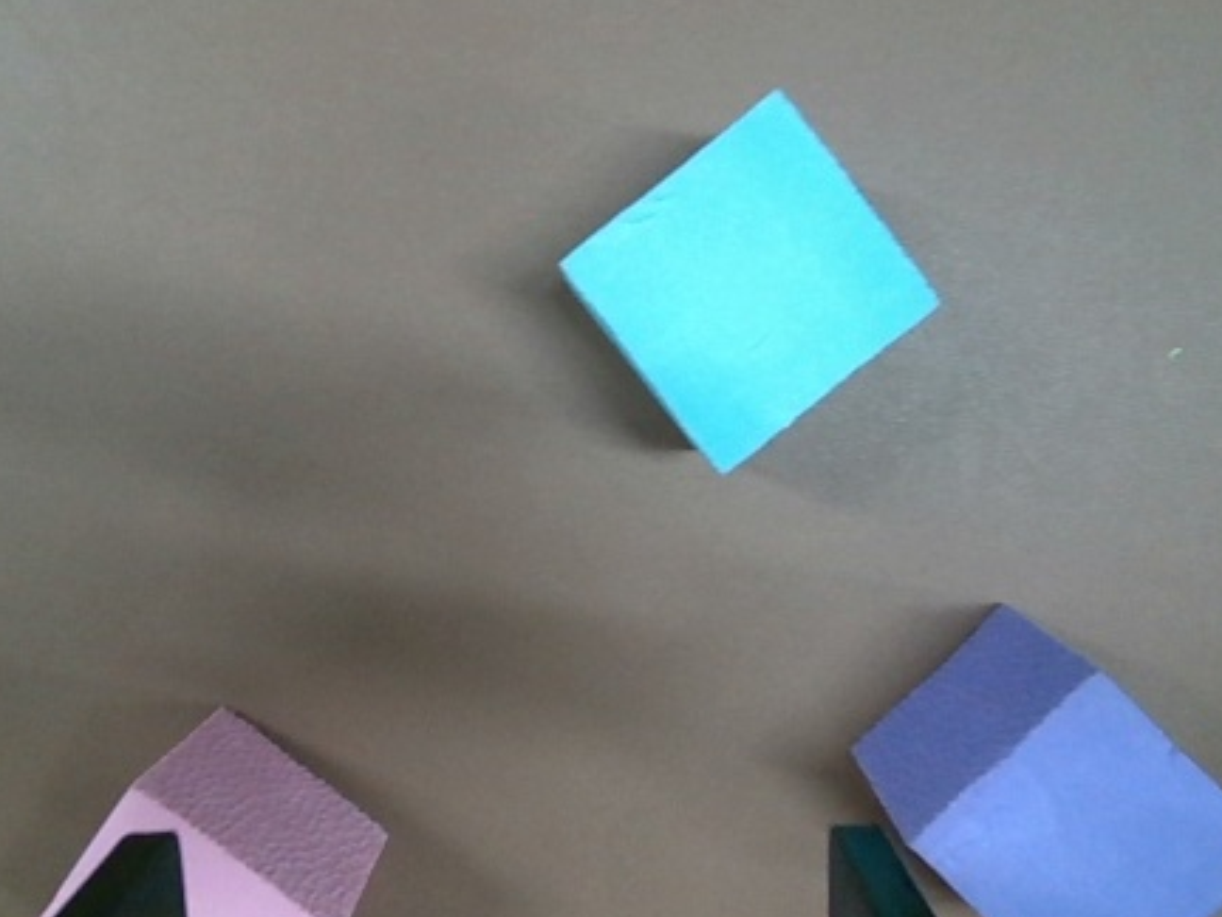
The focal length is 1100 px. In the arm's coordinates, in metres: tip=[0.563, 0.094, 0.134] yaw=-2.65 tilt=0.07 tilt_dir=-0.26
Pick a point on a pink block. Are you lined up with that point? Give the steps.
Pink block: at (281, 856)
Where the gripper would land: (560, 623)
Offset right in the picture ≈ -0.065 m
Offset up in the picture ≈ -0.046 m
Picture right, in the arm's axes = (cos(yaw), sin(yaw)) = (cos(-2.65), sin(-2.65)) = (-0.882, -0.472)
Picture up, in the arm's axes = (-sin(yaw), cos(yaw)) = (0.472, -0.882)
Move = offset right * picture right + offset up * picture up = -0.065 * (-0.882, -0.472) + (-0.046) * (0.472, -0.882) = (0.036, 0.071) m
Target = tip + move = (0.563, 0.094) + (0.036, 0.071) = (0.599, 0.165) m
Distance to move = sqrt(0.036^2 + 0.071^2) = 0.080 m
Lined up (within 0.02 m)? 0.080 >= 0.02, so no
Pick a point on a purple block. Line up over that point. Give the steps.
Purple block: at (1022, 776)
Where the gripper would land: (560, 623)
Offset right in the picture ≈ 0.106 m
Offset up in the picture ≈ -0.022 m
Picture right, in the arm's axes = (cos(yaw), sin(yaw)) = (cos(-2.65), sin(-2.65)) = (-0.882, -0.472)
Picture up, in the arm's axes = (-sin(yaw), cos(yaw)) = (0.472, -0.882)
Move = offset right * picture right + offset up * picture up = 0.106 * (-0.882, -0.472) + (-0.022) * (0.472, -0.882) = (-0.104, -0.031) m
Target = tip + move = (0.563, 0.094) + (-0.104, -0.031) = (0.459, 0.063) m
Distance to move = sqrt((-0.104)^2 + (-0.031)^2) = 0.109 m
Already lined up (within 0.02 m)? 0.109 >= 0.02, so no
